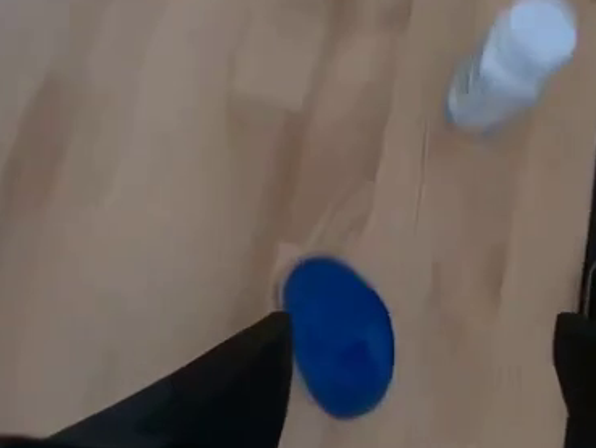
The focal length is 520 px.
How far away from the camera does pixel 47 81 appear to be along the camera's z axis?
0.999ft

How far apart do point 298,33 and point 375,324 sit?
0.20 m

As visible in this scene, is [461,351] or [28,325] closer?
[28,325]

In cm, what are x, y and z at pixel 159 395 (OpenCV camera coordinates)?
(-1.8, 2.2, 7.1)

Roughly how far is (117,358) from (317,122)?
6.70 inches

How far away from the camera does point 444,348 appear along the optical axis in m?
0.30

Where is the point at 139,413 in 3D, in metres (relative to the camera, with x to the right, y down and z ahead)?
(-0.019, 0.023, 0.066)

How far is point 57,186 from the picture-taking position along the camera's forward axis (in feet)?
0.96

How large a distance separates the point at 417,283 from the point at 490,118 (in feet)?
0.36

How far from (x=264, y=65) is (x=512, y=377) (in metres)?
0.24

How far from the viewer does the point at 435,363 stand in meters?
0.30

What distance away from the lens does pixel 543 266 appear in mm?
320

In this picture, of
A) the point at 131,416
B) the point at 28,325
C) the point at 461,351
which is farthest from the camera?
the point at 461,351

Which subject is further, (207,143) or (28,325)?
(207,143)

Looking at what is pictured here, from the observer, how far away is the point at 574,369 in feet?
0.29

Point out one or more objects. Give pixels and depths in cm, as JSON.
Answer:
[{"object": "blue lid", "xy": [339, 337], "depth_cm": 21.0}]

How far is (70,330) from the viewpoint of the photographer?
0.28m

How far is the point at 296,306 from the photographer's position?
8.62 inches
